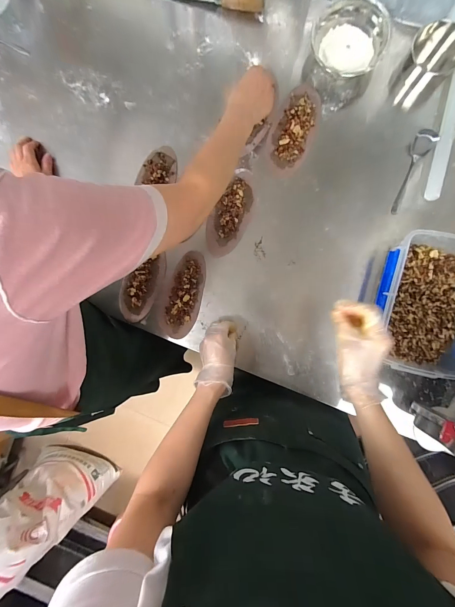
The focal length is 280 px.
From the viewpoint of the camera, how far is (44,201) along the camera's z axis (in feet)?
0.778

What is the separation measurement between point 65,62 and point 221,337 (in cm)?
70.3

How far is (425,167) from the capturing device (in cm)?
56.4

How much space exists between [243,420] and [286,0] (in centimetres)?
86.3

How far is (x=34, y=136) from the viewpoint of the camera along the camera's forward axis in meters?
0.636

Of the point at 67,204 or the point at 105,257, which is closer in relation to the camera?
the point at 67,204

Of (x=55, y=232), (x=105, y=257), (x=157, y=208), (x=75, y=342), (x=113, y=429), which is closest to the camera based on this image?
(x=55, y=232)

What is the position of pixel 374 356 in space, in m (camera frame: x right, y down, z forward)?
(0.199, 0.072, 0.374)

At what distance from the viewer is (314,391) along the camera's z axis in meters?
0.598

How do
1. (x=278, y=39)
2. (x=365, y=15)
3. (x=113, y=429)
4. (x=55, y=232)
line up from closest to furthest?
(x=55, y=232) < (x=365, y=15) < (x=278, y=39) < (x=113, y=429)

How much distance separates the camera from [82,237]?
0.870ft

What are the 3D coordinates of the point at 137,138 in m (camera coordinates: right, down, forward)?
(-0.206, -0.377, 0.631)

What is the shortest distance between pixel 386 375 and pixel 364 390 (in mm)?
266

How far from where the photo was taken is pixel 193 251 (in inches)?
23.84

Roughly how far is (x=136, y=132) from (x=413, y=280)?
0.680m

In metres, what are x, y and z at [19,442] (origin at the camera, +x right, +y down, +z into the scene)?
(-1.125, 0.749, 1.487)

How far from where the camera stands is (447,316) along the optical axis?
542 millimetres

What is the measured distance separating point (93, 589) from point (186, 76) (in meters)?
0.826

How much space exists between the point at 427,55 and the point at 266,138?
348mm

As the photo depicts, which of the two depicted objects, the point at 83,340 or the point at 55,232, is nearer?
the point at 55,232

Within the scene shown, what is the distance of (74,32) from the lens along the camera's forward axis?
0.610 meters

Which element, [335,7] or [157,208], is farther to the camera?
[335,7]

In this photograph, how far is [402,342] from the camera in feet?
1.779
